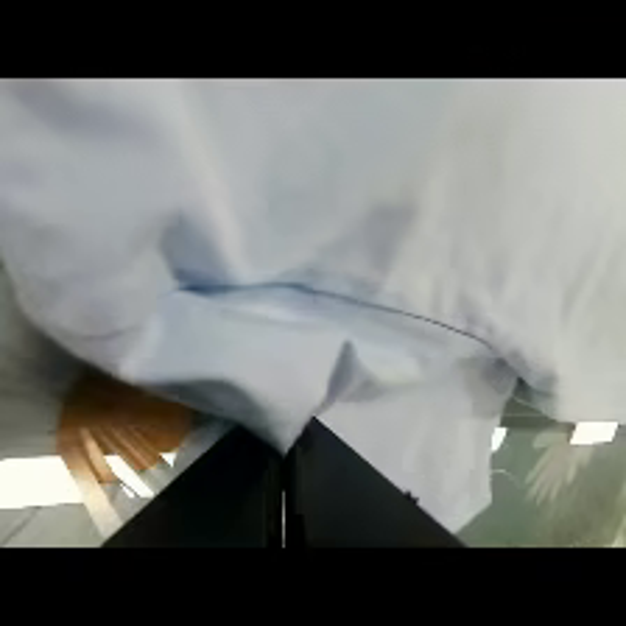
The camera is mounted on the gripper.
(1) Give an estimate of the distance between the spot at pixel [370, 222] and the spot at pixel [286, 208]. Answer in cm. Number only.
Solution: 3.2
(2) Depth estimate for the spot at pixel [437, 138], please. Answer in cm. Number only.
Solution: 18.9
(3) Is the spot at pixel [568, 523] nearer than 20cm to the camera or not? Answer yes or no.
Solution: No
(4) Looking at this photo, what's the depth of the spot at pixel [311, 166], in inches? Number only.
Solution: 6.5
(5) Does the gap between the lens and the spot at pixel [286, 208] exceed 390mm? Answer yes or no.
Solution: No
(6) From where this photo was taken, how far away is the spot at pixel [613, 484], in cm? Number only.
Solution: 48.6
